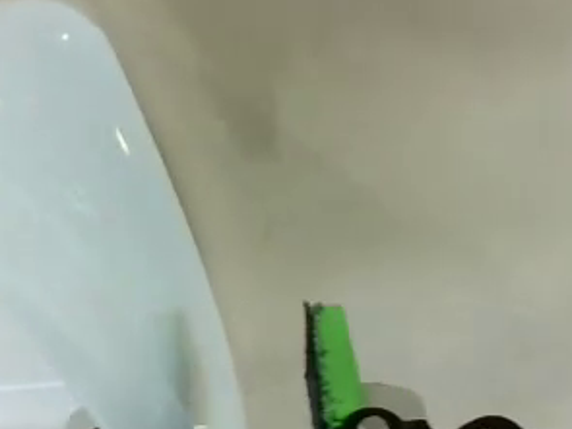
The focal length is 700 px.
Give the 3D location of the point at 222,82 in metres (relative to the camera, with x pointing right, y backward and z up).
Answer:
(-0.015, -0.161, 0.031)

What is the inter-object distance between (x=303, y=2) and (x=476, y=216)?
7.6 centimetres

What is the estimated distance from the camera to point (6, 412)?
0.762 ft

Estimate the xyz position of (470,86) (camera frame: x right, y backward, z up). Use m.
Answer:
(0.044, -0.161, 0.030)

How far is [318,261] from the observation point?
196 mm

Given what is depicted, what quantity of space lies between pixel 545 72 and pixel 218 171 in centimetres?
8.5

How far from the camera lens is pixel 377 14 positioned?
150 millimetres

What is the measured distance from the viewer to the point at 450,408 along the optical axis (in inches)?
9.52

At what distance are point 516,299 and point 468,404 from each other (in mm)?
54

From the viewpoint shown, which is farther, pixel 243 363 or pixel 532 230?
pixel 243 363

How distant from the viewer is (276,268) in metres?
0.20

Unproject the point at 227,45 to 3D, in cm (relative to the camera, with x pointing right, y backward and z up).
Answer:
(-1.3, -15.5, 3.8)

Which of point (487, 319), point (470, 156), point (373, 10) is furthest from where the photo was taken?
point (487, 319)

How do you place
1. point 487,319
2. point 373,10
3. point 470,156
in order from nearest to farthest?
point 373,10, point 470,156, point 487,319

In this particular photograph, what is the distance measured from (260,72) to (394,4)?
34 millimetres

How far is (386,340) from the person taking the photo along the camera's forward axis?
0.22 metres

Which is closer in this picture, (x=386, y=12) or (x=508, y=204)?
(x=386, y=12)

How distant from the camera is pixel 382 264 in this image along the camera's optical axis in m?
0.20

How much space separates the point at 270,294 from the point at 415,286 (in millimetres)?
43

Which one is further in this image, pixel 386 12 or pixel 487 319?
pixel 487 319

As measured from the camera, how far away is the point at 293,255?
19.5cm

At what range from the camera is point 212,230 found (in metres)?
0.19

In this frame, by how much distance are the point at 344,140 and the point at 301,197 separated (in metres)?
0.02
